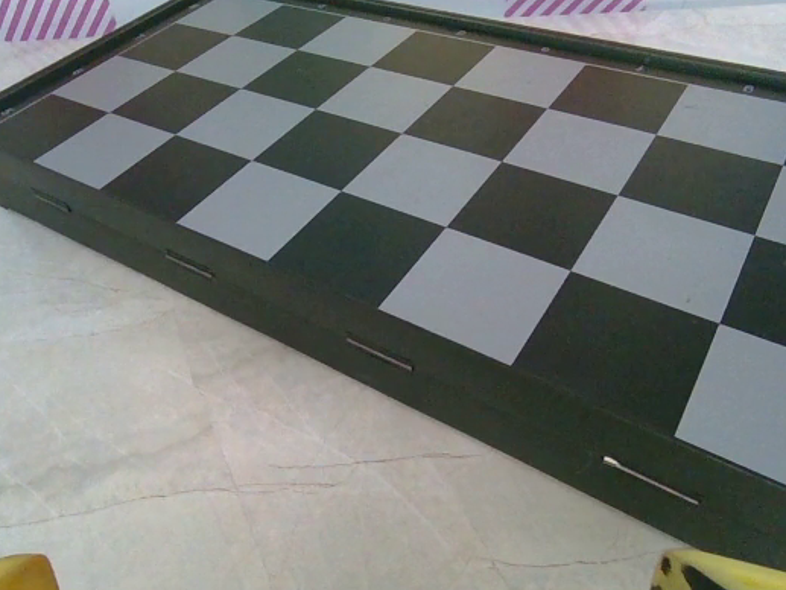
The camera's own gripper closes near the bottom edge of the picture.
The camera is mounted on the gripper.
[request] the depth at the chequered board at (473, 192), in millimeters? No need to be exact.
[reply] 196 millimetres
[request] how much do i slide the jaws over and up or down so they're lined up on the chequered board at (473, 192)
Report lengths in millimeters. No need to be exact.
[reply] right 40 millimetres, up 35 millimetres
